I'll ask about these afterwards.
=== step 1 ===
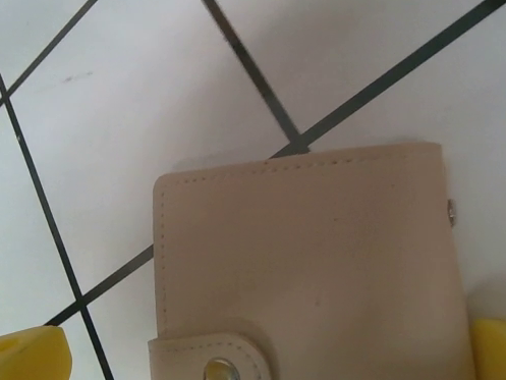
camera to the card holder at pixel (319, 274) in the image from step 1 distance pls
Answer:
9.0 cm
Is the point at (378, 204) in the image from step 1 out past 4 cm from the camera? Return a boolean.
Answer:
true
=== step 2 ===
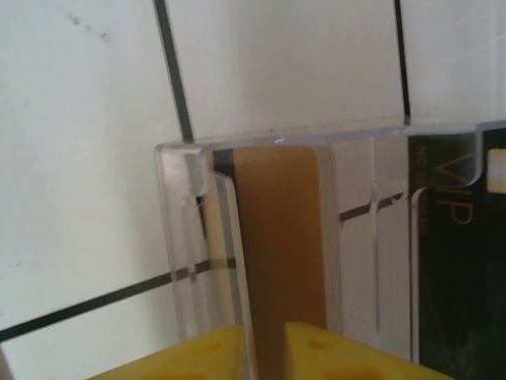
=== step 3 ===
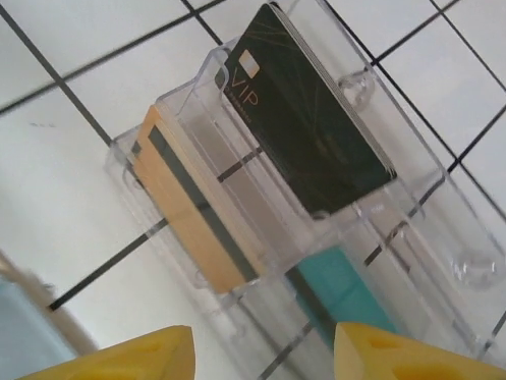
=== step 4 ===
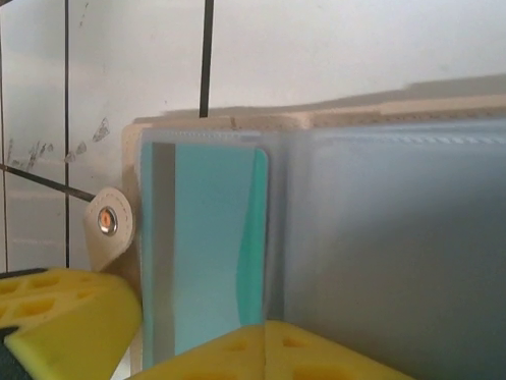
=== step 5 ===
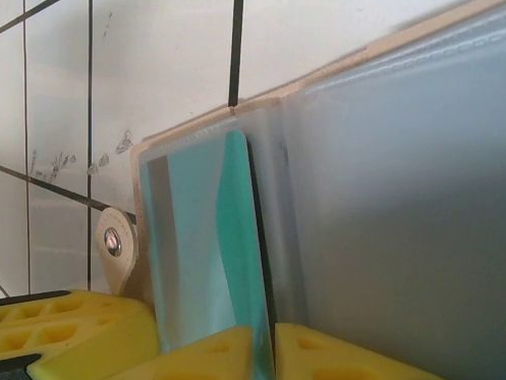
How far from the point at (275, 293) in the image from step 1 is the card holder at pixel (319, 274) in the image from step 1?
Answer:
1.1 cm
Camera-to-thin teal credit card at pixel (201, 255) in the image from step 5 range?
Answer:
11.9 cm
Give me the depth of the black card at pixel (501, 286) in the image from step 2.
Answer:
10.1 cm
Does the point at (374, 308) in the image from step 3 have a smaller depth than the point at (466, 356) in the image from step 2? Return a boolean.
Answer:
false
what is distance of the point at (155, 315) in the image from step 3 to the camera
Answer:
20.8 cm
